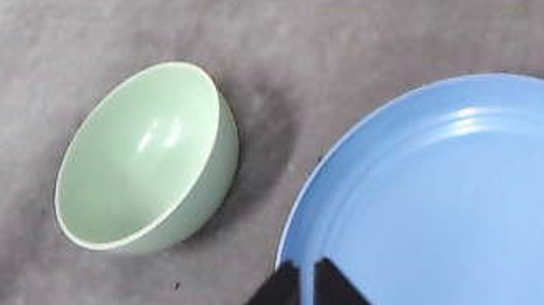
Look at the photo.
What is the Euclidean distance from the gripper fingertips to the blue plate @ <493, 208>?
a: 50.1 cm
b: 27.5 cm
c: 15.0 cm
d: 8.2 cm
b
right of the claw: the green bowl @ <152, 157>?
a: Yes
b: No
b
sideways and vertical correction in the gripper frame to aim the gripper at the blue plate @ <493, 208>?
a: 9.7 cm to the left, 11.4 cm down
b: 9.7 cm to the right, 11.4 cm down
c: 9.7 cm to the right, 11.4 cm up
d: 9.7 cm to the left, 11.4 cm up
b
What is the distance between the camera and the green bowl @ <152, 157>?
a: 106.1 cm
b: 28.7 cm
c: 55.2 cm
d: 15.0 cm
c
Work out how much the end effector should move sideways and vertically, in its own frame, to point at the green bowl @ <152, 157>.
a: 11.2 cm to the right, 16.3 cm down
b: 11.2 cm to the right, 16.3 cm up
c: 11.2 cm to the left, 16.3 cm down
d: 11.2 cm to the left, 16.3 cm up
c
